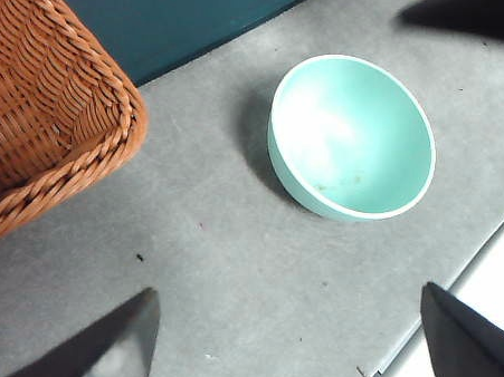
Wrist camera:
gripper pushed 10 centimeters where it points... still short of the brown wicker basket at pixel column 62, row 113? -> yep
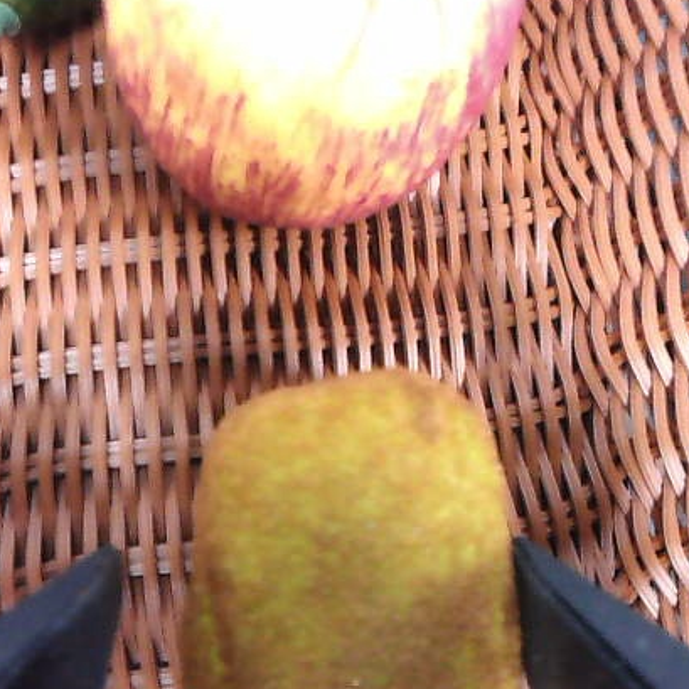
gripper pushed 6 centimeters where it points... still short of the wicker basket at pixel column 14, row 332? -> nope
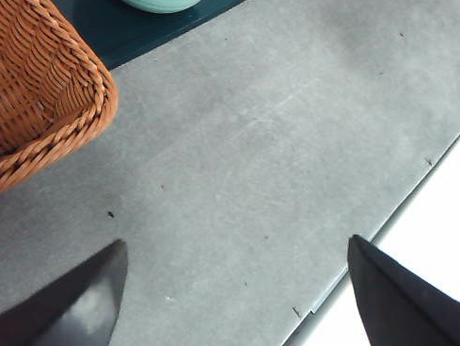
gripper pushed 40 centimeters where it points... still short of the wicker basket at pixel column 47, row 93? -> nope
